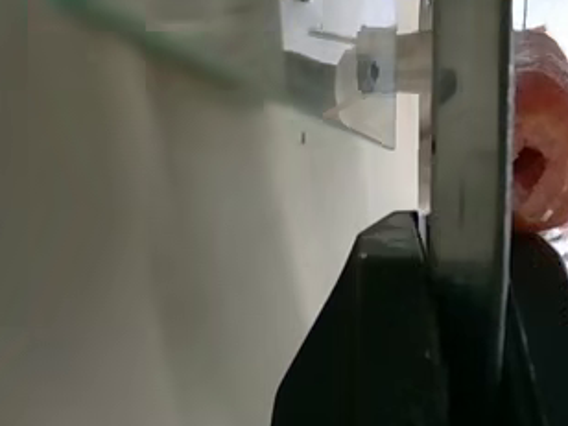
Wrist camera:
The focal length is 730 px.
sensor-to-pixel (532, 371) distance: 60 mm.
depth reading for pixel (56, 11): 96 mm.
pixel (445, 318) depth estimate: 66 mm.
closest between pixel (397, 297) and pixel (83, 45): Pixel (397, 297).
